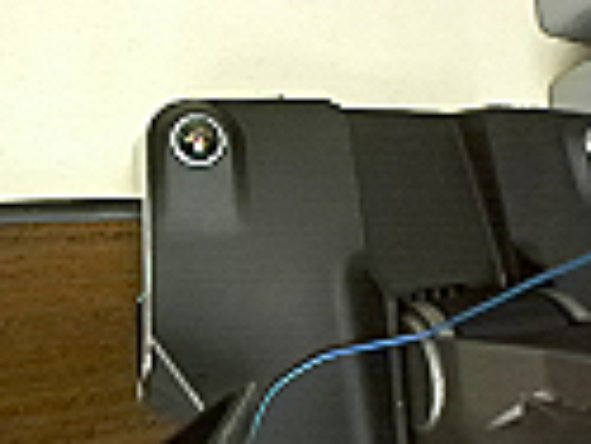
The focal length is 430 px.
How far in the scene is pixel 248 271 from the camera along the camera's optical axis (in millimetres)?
437

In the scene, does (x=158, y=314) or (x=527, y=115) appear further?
(x=527, y=115)

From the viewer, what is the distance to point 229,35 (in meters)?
0.776

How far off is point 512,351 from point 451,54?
0.745 m

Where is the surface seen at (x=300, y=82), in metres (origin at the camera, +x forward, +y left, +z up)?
(0.795, -0.009, 0.259)

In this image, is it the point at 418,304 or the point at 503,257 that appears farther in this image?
the point at 503,257

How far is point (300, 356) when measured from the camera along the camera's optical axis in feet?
1.380

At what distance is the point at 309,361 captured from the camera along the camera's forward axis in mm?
415

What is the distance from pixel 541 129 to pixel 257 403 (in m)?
0.496

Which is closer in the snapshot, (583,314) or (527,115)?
(583,314)

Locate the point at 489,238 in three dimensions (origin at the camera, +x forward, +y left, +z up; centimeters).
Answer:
(53.5, -24.6, -2.1)

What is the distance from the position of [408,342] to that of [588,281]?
310 millimetres

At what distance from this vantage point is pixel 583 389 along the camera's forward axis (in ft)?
0.816

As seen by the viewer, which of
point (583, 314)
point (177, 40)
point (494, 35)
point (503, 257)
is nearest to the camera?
point (583, 314)

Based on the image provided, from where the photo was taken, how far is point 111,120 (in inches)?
27.70

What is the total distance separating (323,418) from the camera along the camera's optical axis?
1.338 feet

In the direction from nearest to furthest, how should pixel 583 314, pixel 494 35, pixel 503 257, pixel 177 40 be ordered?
pixel 583 314 → pixel 503 257 → pixel 177 40 → pixel 494 35

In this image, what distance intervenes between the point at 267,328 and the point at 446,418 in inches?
7.09

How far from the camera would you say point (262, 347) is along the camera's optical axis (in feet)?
1.378

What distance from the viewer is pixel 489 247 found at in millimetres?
533

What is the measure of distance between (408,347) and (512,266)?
212 millimetres

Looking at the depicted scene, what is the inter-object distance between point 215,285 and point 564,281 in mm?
420

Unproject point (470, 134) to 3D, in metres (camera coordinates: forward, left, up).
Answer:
(0.565, -0.234, 0.117)
